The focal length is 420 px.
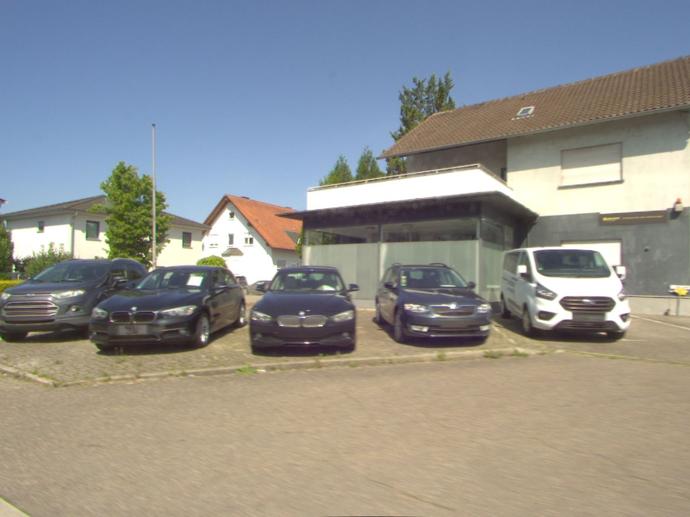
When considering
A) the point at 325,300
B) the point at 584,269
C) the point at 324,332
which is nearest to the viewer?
the point at 324,332

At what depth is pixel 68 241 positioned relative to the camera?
97.2 ft

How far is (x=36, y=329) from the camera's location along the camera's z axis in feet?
26.8

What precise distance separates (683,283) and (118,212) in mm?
20010

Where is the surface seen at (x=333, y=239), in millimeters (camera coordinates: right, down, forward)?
(-556, -920, 21714)

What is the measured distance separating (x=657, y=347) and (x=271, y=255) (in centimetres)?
3906

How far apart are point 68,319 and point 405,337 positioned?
6272 mm

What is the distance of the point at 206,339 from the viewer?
7710 millimetres

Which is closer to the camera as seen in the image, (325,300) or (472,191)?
(325,300)

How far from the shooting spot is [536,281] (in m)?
8.85

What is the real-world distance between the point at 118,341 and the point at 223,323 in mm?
2959

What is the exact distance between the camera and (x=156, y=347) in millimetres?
7536

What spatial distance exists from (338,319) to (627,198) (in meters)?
12.5

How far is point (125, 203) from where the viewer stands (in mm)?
16523

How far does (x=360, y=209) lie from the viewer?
15072 mm

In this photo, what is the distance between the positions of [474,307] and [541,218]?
10.2 meters

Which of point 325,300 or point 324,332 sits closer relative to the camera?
point 324,332

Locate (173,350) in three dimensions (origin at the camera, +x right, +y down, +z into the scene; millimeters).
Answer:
(-2908, 1503, 7356)

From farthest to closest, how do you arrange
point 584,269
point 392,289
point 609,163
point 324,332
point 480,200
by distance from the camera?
point 609,163, point 480,200, point 584,269, point 392,289, point 324,332

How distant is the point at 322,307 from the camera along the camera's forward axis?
265 inches

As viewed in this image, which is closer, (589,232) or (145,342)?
(145,342)

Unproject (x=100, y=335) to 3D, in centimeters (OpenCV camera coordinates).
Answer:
(-383, 117, 690)

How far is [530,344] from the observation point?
8.10 meters
